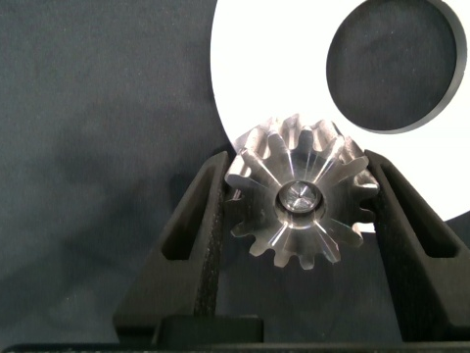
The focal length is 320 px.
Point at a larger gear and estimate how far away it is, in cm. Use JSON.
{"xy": [303, 181], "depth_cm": 10.1}
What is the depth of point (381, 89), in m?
0.126
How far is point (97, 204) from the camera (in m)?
0.153
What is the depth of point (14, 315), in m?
0.179
